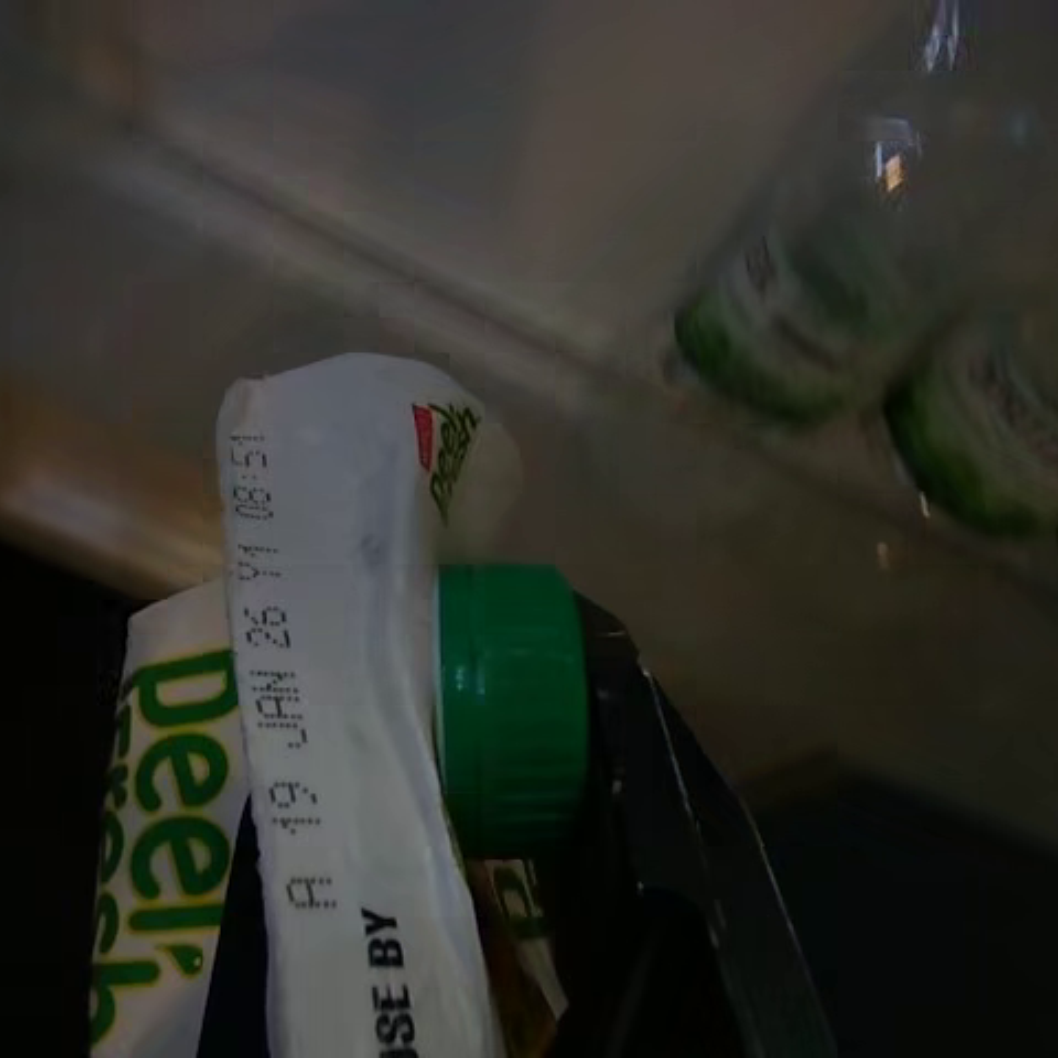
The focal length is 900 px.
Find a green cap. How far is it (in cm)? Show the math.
Location: (514, 717)
Edge pixels: (512, 565), (512, 856)
Span in pixels = 856 − 565 = 291 px
Real span ≈ 2.5 cm
Distance from the camera = focal length × real span ÷ span in pixels = 900 × 2.5 ÷ 291 = 7.7 cm
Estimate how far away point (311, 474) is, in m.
0.081
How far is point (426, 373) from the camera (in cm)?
8.8
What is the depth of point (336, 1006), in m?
0.059
